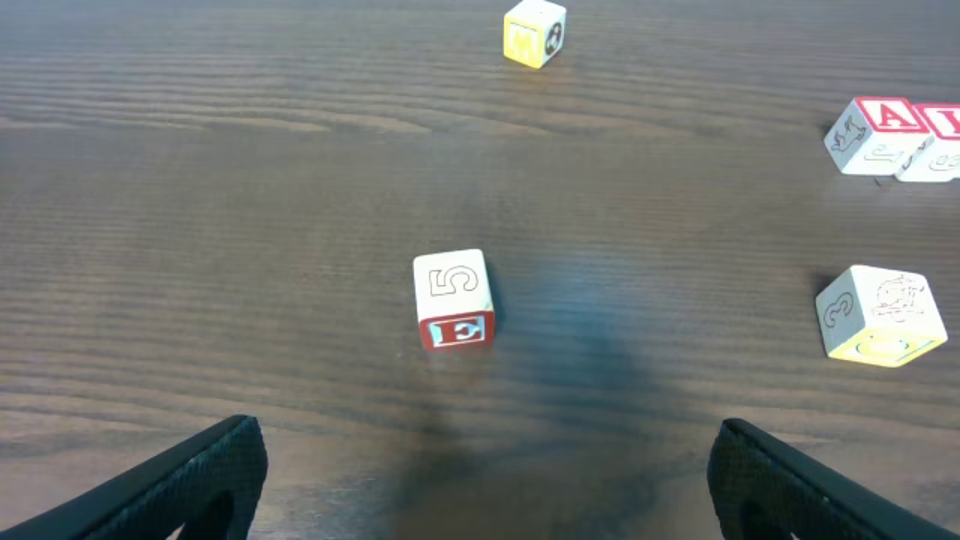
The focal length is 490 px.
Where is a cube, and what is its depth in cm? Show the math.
Location: (542, 36)
Opposite edges: (505, 32), (565, 36)
Size in the image = sqrt((565 - 505)^2 + (36 - 32)^2) = 60 px
Real size: about 4.1 cm
Depth = focal length * real size / size in the image = 490 * 4.1 / 60 = 33.5 cm
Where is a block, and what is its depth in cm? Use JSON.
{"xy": [881, 324], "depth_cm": 18.9}
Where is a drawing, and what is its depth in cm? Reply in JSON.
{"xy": [842, 306], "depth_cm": 20.7}
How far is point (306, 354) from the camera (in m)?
0.213
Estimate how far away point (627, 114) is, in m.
0.305
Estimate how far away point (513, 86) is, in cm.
32.0
